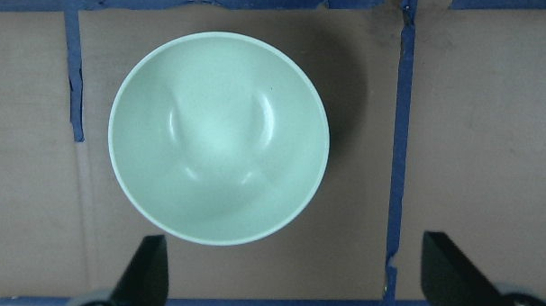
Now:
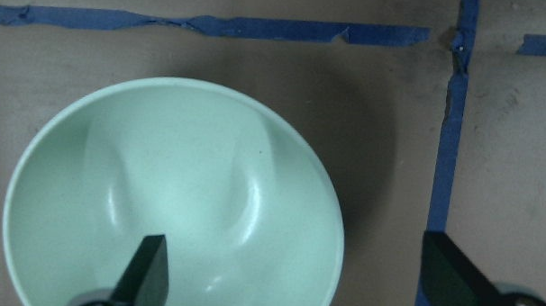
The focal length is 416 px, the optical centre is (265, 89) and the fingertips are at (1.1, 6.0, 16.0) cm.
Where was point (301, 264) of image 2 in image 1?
[303, 160]
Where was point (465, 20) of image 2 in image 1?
out of view
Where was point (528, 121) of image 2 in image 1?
[460, 57]
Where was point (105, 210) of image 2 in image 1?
[167, 136]
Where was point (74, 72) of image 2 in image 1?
[138, 41]
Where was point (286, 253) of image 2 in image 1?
[293, 156]
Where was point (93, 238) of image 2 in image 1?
[160, 154]
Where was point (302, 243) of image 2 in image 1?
[303, 147]
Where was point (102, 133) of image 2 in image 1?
[163, 79]
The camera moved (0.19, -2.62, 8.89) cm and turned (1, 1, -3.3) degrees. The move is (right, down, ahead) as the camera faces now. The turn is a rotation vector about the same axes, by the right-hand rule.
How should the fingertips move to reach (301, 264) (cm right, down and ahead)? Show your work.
Same point in image 1: (303, 160)
Lens distortion: small
With the camera's turn undone = (303, 160) rotated by (-1, -1, 3.3) degrees = (291, 169)
Disparity in y = 169 - 264 = -95 px
Pixels from centre = 169 - 89 = 80 px
Depth = (focal length * move down - pixels from centre * move ahead) / disparity = (416 * (-2.62) - 80 * 8.89) / (-95) = (-1089.92 - 711.2) / (-95) = -1801.12 / (-95) = 19.0 cm
Right of the camera = (x - centre x) * depth / focal length = (301 - 265) * 19.0 / 416 = 1.6 cm
Down from the camera = (y - centre y) * depth / focal length = (264 - 89) * 19.0 / 416 = 8.0 cm
Offset = (right, down, depth) - fingertips = (1.6, 8.0, 19.0) - (1.1, 6.0, 16.0) = (0.5, 2.0, 3.0) cm
Between the fingers? no
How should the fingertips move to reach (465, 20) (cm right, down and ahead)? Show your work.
Same point in image 1: out of view, so can't triangulate
Estimated depth ≈ 20.1 cm
Right of the camera = (x - centre x) * depth / focal length = (465 - 265) * 20.1 / 416 = 9.7 cm
Down from the camera = (y - centre y) * depth / focal length = (20 - 89) * 20.1 / 416 = -3.3 cm
Offset = (right, down, depth) - fingertips = (9.7, -3.3, 20.1) - (1.1, 6.0, 16.0) = (8.6, -9.3, 4.1) cm
Between the fingers? no
